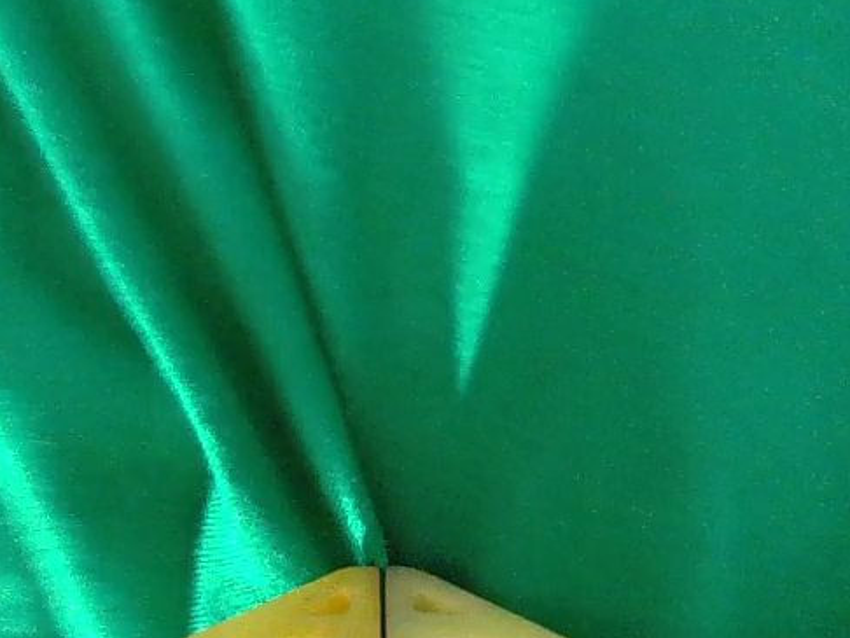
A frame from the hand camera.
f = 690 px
how far left-right is the t-shirt at (656, 289) relative to the hand
Use cm. A rough figure will do. Answer in JSON. Count right as positive. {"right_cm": 3}
How far does the t-shirt at (656, 289) lie from the point of view of this shot? Use cm. A rough figure will do. Answer in JSON. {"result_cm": 8}
